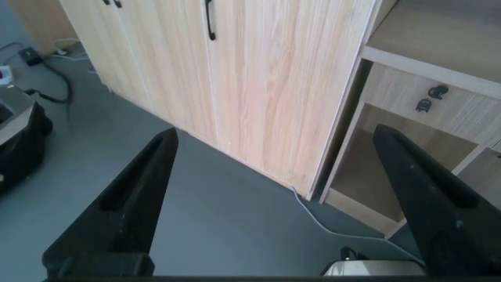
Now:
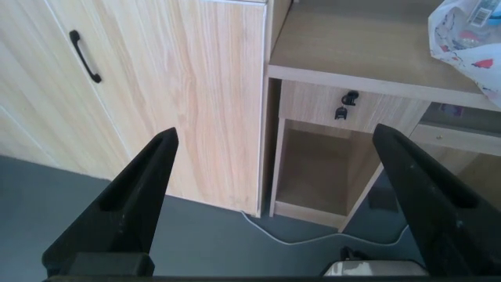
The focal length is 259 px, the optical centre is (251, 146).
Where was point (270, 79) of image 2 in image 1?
[362, 60]
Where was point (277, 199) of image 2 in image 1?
[331, 186]
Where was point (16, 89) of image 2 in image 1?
[147, 37]
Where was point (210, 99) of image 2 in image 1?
[302, 70]
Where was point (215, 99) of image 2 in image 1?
[306, 71]
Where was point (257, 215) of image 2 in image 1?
[308, 198]
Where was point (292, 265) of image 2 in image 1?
[330, 252]
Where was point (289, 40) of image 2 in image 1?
[389, 29]
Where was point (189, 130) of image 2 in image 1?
[273, 96]
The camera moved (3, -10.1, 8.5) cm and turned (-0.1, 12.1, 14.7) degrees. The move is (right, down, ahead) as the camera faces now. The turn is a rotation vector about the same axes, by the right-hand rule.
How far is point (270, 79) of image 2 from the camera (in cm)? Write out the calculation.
Same point in image 1: (362, 60)
Lens distortion: small
Without the rotation = (362, 60) rotated by (0.1, -12.1, -14.7) degrees = (279, 47)
Shift in y = 47 - 79 = -32 px
Pixels from centre = 47 - 146 = -99 px
Depth = (focal length · move down - pixels from centre · move ahead) / shift = (259 · (-10.1) - (-99) · 8.5) / (-32) = (-2615.9 - (-841.5)) / (-32) = -1774.4 / (-32) = 55.5 cm
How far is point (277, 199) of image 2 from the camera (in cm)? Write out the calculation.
Same point in image 1: (331, 186)
Lens distortion: small
Without the rotation = (331, 186) rotated by (0.1, -12.1, -14.7) degrees = (282, 170)
Shift in y = 170 - 199 = -29 px
Pixels from centre = 170 - 146 = 24 px
Depth = (focal length · move down - pixels from centre · move ahead) / shift = (259 · (-10.1) - 24 · 8.5) / (-29) = (-2615.9 - 204) / (-29) = -2819.9 / (-29) = 97.2 cm
